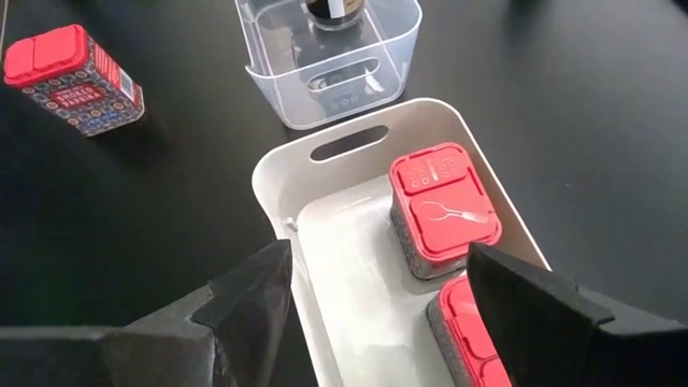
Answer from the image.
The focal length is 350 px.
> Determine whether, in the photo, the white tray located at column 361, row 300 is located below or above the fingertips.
In the photo, the white tray located at column 361, row 300 is below the fingertips.
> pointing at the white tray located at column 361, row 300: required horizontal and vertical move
Shift 0.002 m to the left and 0.104 m down.
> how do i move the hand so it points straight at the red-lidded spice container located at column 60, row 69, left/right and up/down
The move is 0.240 m to the left and 0.055 m up.
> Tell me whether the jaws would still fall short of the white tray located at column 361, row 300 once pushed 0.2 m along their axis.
No.
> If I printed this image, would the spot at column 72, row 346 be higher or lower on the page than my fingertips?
In the image, the spot at column 72, row 346 appears lower than the fingertips.
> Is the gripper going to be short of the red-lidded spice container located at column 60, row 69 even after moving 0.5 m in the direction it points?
No.
